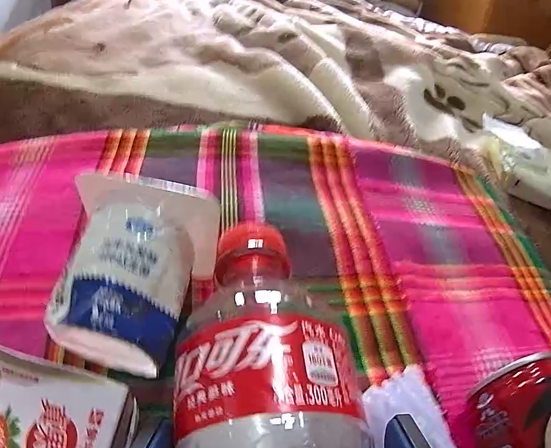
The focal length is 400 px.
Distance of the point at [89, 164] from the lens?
24.2cm
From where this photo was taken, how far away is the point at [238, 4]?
95.7cm
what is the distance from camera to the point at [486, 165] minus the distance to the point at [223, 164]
24.2cm
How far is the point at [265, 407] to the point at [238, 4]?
108.6cm
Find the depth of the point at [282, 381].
9.6cm
